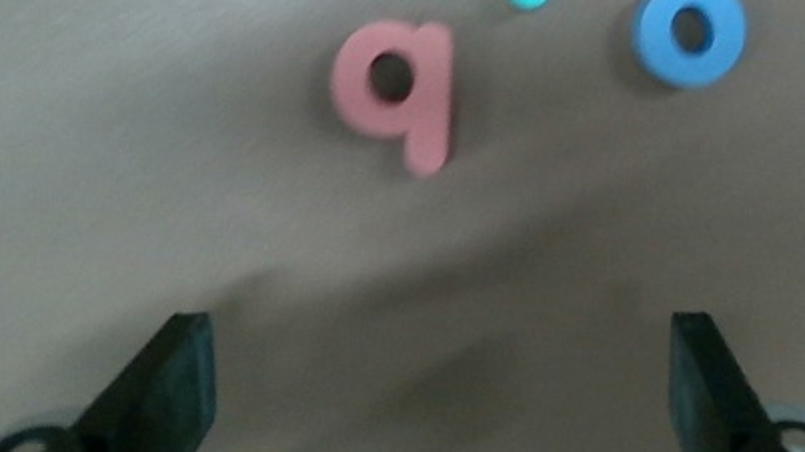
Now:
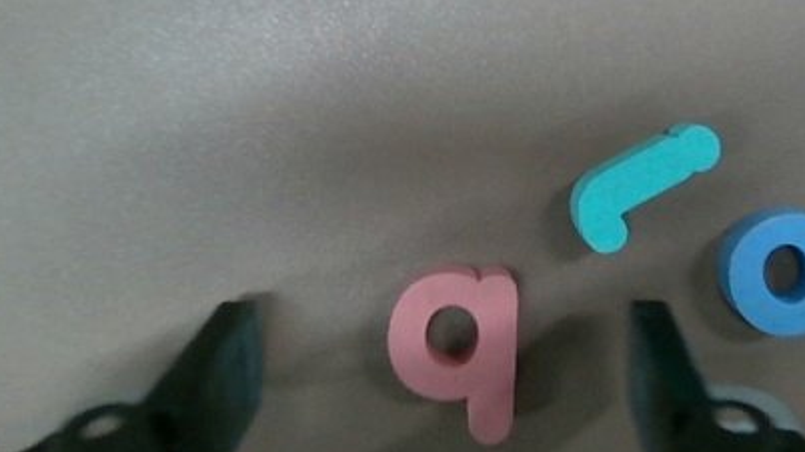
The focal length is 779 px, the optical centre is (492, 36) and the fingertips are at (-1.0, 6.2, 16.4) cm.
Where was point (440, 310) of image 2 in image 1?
[381, 55]
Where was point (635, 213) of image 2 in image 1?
out of view
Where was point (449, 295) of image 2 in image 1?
[389, 41]
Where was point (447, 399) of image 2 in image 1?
[388, 134]
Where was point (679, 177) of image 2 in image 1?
out of view
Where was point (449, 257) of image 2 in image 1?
[389, 11]
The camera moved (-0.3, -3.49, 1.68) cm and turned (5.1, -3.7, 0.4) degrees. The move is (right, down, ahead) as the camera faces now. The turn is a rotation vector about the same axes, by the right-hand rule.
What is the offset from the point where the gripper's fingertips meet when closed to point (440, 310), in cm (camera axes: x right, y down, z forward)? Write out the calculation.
Same point in image 1: (381, 55)
Lens distortion: small
Without the rotation = (381, 55) rotated by (-5.1, 3.7, -0.4) degrees = (432, 125)
Shift in y = 125 - 310 = -185 px
Pixels from centre = 125 - 36 = 89 px
Depth = (focal length * move down - pixels from centre * move ahead) / shift = (779 * (-3.49) - 89 * 1.68) / (-185) = (-2718.71 - 149.52) / (-185) = -2868.23 / (-185) = 15.5 cm
Right of the camera = (x - centre x) * depth / focal length = (440 - 492) * 15.5 / 779 = -1.0 cm
Down from the camera = (y - centre y) * depth / focal length = (310 - 36) * 15.5 / 779 = 5.5 cm
Offset = (right, down, depth) - fingertips = (-1.0, 5.5, 15.5) - (-1.0, 6.2, 16.4) = (0.0, -0.7, -0.9) cm
Between the fingers? yes
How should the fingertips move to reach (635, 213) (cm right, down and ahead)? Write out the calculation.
Same point in image 1: out of view, so can't triangulate
Depth by eye ~ 16.4 cm
Right of the camera = (x - centre x) * depth / focal length = (635 - 492) * 16.4 / 779 = 3.0 cm
Down from the camera = (y - centre y) * depth / focal length = (213 - 36) * 16.4 / 779 = 3.7 cm
Offset = (right, down, depth) - fingertips = (3.0, 3.7, 16.4) - (-1.0, 6.2, 16.4) = (4.0, -2.5, 0.0) cm
Between the fingers? no
